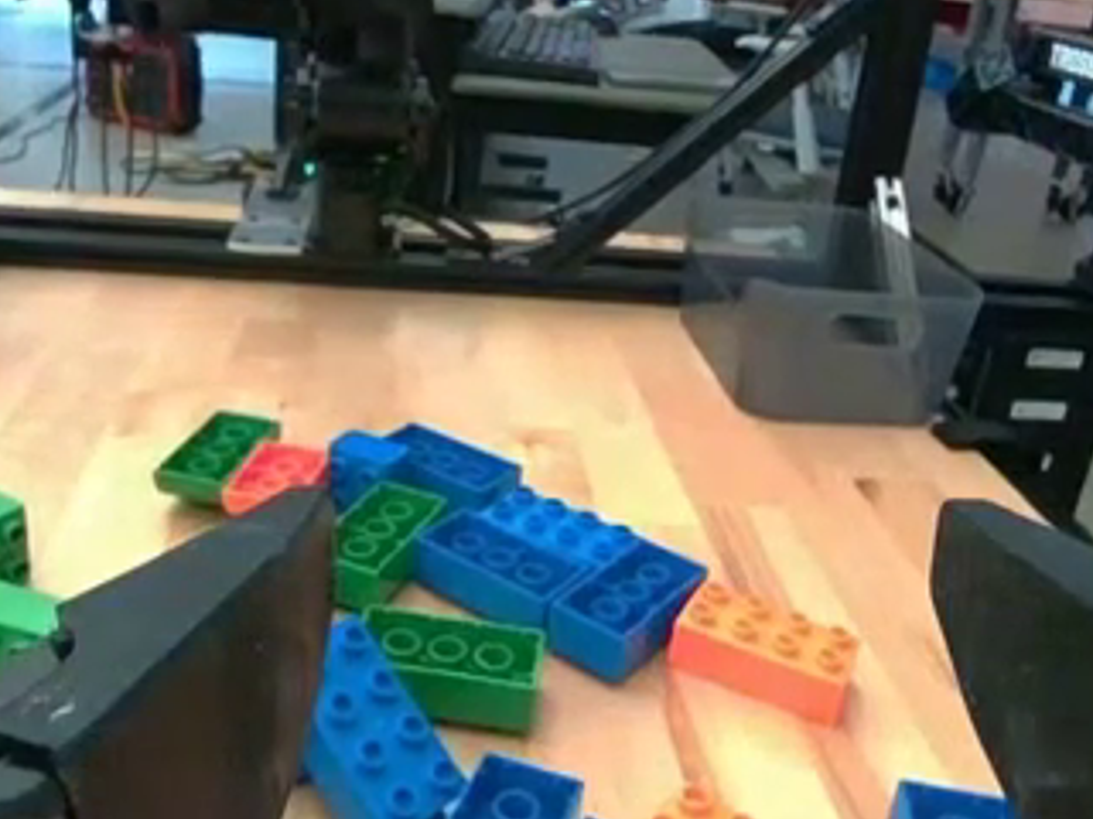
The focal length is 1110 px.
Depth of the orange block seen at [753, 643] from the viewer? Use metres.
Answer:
About 0.409 metres.
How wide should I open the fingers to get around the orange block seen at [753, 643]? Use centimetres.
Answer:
About 3.4 centimetres.
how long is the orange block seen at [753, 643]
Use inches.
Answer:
About 2.5 inches.
